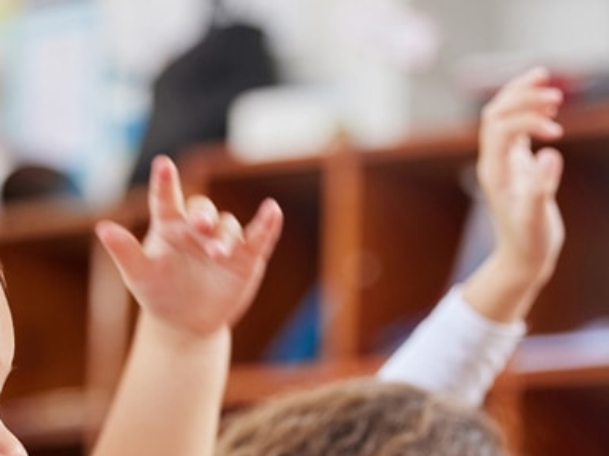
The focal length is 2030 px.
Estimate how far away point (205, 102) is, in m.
3.78
